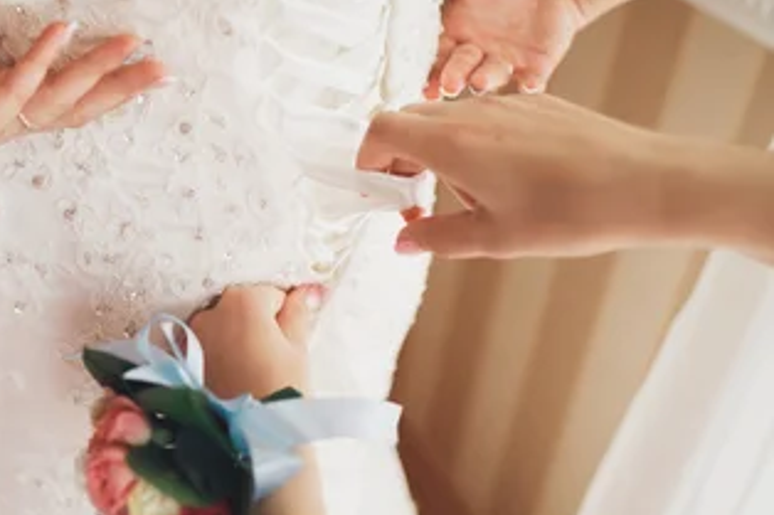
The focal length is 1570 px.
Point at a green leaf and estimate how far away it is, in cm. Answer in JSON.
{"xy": [183, 407], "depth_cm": 76.9}
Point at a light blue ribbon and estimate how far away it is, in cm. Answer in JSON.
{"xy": [250, 415], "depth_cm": 76.5}
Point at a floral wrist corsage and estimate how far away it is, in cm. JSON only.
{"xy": [191, 464], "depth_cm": 76.5}
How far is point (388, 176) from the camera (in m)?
0.869
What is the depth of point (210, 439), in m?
0.759
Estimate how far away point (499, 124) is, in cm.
84.0
